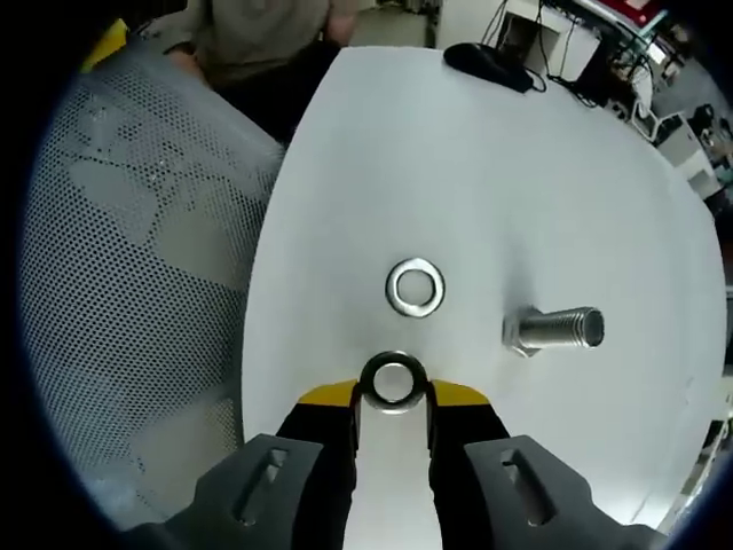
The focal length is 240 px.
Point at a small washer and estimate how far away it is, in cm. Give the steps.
Position in the image: (416, 264)
Edge pixels: (394, 309), (436, 267)
Span in pixels = √((436 − 394)² + (309 − 267)²) = 59 px
Physical span ≈ 3.6 cm
Depth = focal length × physical span ÷ span in pixels = 240 × 3.6 ÷ 59 = 14.6 cm
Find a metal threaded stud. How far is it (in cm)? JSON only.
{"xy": [533, 331], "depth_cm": 11.2}
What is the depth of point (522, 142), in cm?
17.4
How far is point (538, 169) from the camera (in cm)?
16.7
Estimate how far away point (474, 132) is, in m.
0.176
